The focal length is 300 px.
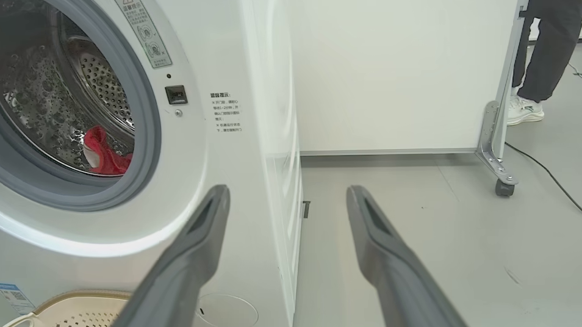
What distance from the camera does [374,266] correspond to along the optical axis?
0.272ft

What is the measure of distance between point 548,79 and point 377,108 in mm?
768

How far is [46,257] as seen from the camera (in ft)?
1.415

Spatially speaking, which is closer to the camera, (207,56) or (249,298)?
(207,56)

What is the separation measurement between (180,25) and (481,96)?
0.874 m

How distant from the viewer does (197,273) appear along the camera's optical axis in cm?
7.5

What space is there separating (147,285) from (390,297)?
0.190ft

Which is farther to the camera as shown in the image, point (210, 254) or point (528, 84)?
point (528, 84)

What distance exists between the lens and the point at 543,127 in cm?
120.3

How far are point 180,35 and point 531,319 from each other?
26.97 inches

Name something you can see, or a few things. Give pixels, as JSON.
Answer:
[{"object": "drum", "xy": [41, 82]}]

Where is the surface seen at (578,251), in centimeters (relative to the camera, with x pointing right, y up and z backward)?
(61.2, -18.7, -63.3)

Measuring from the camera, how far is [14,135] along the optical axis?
439 mm

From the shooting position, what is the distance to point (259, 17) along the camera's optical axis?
323 mm

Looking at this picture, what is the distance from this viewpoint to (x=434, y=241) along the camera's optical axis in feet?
2.288

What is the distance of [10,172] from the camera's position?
40.3cm

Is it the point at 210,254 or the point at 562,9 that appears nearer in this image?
the point at 210,254

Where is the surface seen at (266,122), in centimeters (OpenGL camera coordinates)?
(-2.9, 4.6, -34.7)
